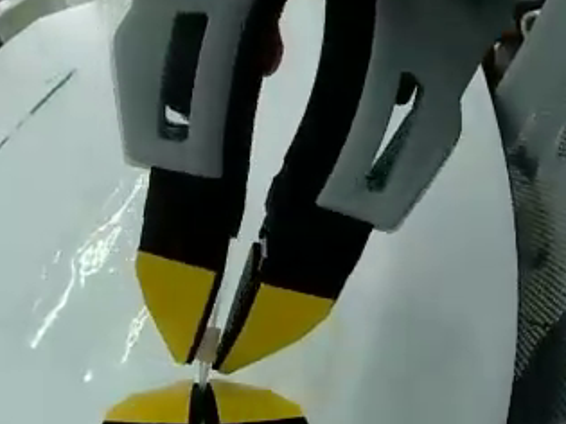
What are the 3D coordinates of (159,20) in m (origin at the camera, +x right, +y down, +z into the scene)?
(-0.025, -0.042, 0.072)

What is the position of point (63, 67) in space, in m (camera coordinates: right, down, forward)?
(-0.384, -0.267, 0.569)

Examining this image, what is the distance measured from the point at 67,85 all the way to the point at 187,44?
55.7 centimetres

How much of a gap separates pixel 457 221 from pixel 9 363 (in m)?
0.336

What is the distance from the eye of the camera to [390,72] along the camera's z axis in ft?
0.277

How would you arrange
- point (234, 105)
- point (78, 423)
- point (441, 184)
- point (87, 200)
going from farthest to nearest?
point (87, 200)
point (441, 184)
point (78, 423)
point (234, 105)

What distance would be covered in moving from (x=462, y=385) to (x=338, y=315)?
0.087 metres

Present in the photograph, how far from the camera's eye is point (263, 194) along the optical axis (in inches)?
11.46

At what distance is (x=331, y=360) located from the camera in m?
0.201

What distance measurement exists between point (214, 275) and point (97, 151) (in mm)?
306

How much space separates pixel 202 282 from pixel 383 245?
0.151 metres

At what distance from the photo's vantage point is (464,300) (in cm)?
21.0

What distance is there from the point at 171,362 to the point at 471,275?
0.633ft

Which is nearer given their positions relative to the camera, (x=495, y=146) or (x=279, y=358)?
(x=279, y=358)

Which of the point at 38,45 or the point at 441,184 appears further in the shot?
the point at 38,45

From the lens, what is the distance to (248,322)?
5.19 inches

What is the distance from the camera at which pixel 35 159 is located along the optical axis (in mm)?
380

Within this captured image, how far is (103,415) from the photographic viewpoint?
0.613 feet

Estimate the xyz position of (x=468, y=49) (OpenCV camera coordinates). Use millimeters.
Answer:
(46, -37, 78)

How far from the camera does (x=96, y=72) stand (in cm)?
50.9

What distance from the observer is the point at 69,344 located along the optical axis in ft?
0.723

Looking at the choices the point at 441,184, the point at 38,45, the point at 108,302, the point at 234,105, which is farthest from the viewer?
the point at 38,45

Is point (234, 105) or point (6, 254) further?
point (6, 254)
